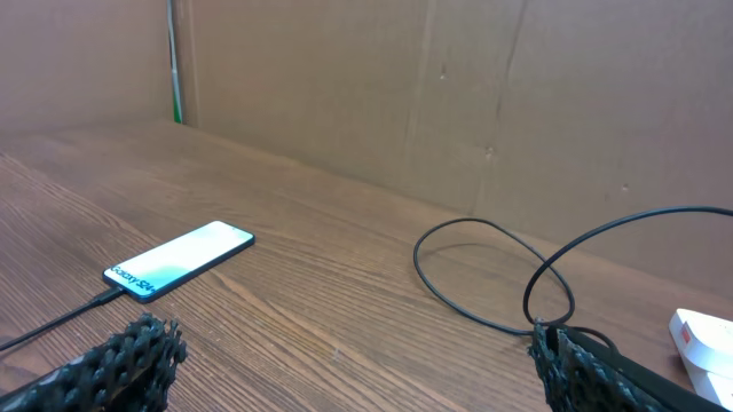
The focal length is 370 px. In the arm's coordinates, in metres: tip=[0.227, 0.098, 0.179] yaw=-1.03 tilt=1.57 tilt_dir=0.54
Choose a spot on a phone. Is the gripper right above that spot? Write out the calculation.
Phone: at (156, 270)
Where the gripper would land: below the picture
Offset right in the picture ≈ -0.204 m
Offset up in the picture ≈ 0.262 m
Picture right, in the arm's axes = (cos(yaw), sin(yaw)) = (cos(-1.03), sin(-1.03)) = (0.515, -0.857)
Picture up, in the arm's axes = (-sin(yaw), cos(yaw)) = (0.857, 0.515)
Move = offset right × picture right + offset up × picture up = -0.204 × (0.515, -0.857) + 0.262 × (0.857, 0.515) = (0.119, 0.310) m
New position = tip + move = (0.227, 0.098) + (0.119, 0.310) = (0.346, 0.408) m
Distance to move = √(0.119² + 0.310²) = 0.332 m
Lined up (within 0.02 m)? 0.332 ≥ 0.02, so no
